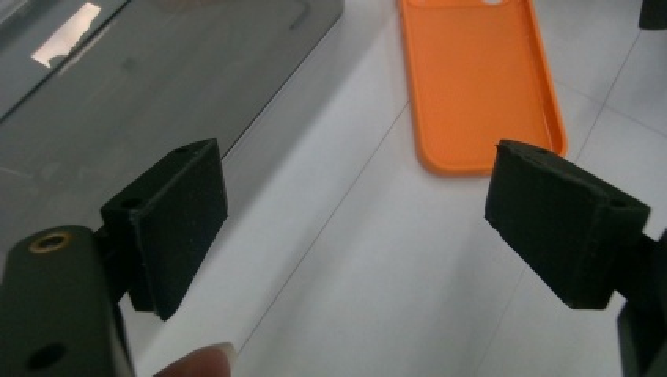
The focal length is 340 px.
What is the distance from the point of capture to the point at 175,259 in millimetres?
77

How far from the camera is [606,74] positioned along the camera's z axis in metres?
0.195

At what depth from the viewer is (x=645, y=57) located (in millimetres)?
199

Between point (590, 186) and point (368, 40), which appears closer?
point (590, 186)

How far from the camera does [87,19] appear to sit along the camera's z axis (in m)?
0.202

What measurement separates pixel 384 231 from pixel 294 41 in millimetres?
120

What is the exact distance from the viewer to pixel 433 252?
0.165m

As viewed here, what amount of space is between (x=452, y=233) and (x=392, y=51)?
0.360 ft

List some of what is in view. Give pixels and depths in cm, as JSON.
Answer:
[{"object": "box", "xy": [158, 87], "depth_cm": 18.8}, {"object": "phone case", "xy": [475, 79], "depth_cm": 19.0}]

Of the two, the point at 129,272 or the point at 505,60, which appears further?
the point at 505,60

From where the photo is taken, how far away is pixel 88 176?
0.564ft

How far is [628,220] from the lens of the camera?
2.55 inches

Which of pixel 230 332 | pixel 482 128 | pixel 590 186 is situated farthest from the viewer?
pixel 482 128

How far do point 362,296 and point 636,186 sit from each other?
0.507 feet

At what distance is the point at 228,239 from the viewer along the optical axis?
0.165 metres

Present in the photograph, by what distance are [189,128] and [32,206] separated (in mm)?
84

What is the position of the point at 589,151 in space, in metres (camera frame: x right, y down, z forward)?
(0.138, -0.019, 0.181)

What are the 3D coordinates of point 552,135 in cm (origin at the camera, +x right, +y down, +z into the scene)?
(11.7, -2.8, 17.9)
